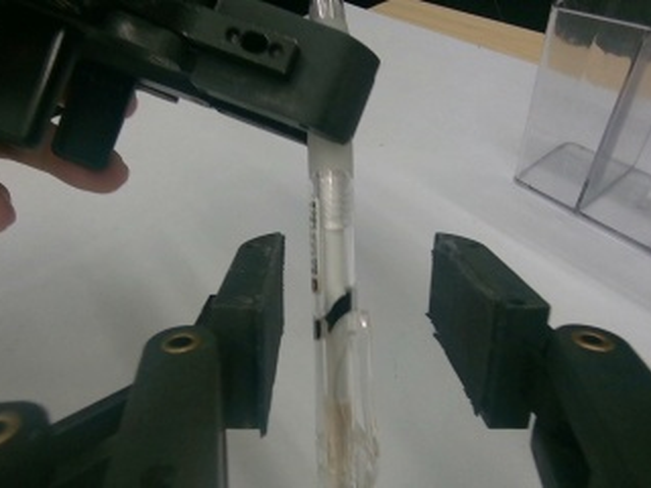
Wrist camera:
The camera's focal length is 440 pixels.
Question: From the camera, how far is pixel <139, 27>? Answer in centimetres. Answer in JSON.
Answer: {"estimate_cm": 9.5}

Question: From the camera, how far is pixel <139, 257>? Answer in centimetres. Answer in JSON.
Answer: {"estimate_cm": 26.4}

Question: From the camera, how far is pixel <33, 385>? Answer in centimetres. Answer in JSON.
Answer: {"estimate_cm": 21.1}

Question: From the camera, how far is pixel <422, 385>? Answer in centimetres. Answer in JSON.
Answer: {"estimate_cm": 19.1}

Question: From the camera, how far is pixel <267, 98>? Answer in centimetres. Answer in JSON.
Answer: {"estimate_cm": 9.8}

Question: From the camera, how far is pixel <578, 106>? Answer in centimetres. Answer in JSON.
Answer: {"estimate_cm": 21.3}

